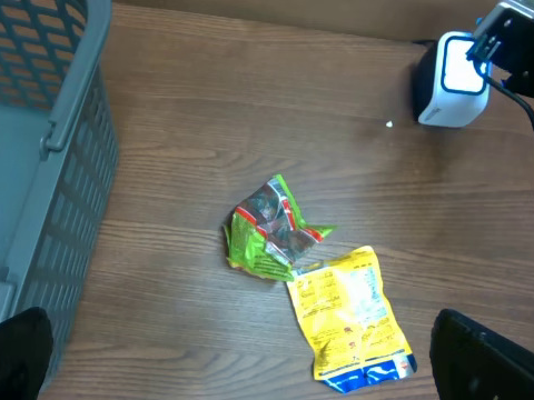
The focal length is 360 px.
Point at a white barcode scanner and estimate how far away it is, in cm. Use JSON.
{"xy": [451, 90], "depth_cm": 54.4}
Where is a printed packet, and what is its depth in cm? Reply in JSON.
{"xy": [352, 331], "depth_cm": 47.8}
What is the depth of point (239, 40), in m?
0.61
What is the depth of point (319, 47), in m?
0.62
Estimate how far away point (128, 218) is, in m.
0.51
